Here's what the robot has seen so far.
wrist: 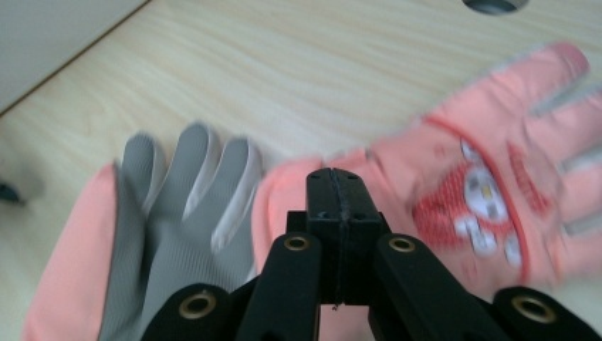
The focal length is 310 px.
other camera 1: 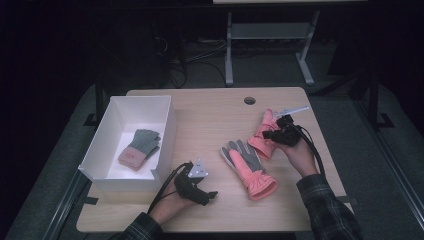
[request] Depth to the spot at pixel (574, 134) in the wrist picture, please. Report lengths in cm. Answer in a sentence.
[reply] As far as I can tell, the spot at pixel (574, 134) in the wrist picture is 13.3 centimeters from the camera.
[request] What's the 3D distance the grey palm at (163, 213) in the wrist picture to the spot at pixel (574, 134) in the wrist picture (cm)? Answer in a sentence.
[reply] Measured point to point, the grey palm at (163, 213) in the wrist picture and the spot at pixel (574, 134) in the wrist picture are 20.4 centimeters apart.
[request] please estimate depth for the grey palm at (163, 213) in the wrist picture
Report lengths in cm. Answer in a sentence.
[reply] Along the camera's viewing axis, the grey palm at (163, 213) in the wrist picture is 17.4 centimeters out.
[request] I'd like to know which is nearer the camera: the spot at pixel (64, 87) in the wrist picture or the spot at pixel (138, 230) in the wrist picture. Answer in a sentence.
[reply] Between the spot at pixel (64, 87) in the wrist picture and the spot at pixel (138, 230) in the wrist picture, the one that comes first in depth is the spot at pixel (138, 230) in the wrist picture.
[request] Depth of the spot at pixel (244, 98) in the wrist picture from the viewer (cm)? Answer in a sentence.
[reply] The distance from the camera to the spot at pixel (244, 98) in the wrist picture is 23.6 centimeters.
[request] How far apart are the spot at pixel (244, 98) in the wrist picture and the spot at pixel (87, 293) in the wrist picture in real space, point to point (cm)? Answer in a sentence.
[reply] As the crow flies, the spot at pixel (244, 98) in the wrist picture to the spot at pixel (87, 293) in the wrist picture is 15.8 centimeters.
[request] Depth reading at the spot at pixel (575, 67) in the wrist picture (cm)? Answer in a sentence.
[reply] The spot at pixel (575, 67) in the wrist picture has a depth from the camera of 14.5 centimeters.
